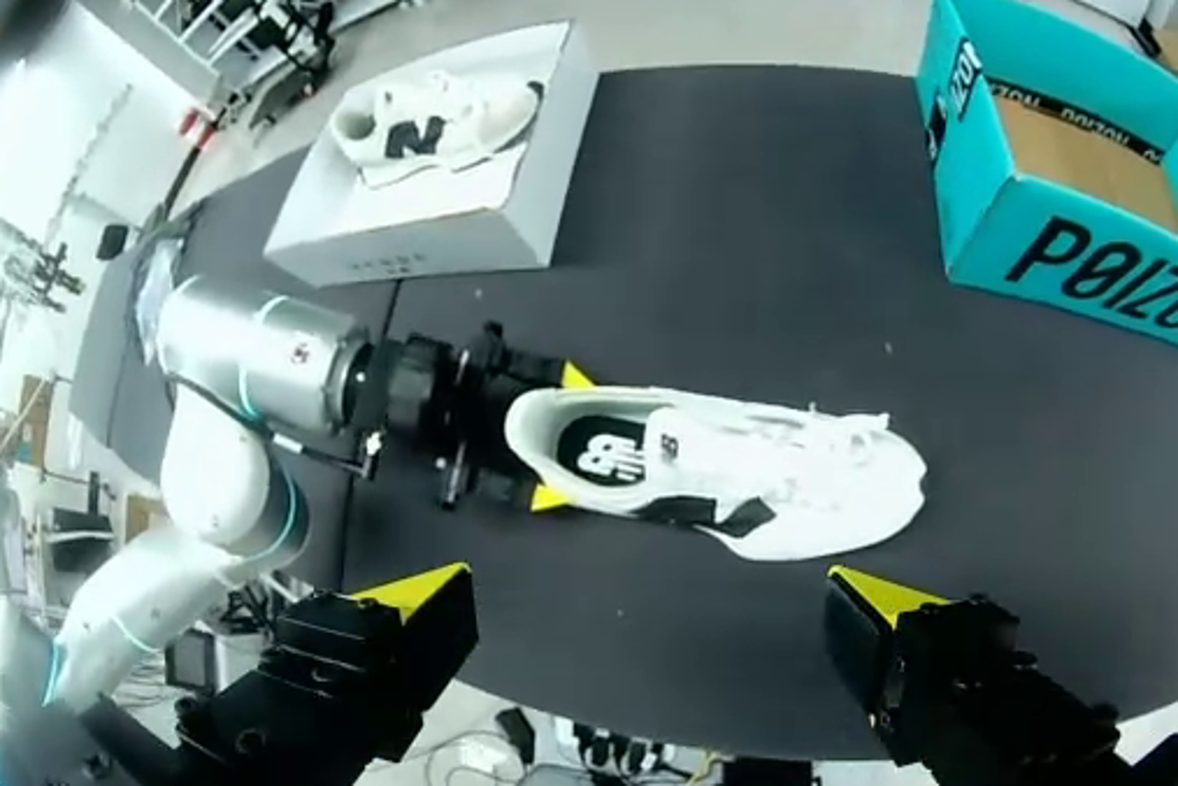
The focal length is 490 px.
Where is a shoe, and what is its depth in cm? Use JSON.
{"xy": [784, 482], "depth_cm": 29.0}
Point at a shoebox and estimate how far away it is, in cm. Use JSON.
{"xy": [486, 215], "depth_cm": 37.7}
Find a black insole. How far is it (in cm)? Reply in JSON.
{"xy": [598, 447], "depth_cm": 36.7}
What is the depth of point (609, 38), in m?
1.662
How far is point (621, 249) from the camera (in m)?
0.449
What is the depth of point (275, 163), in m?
0.697
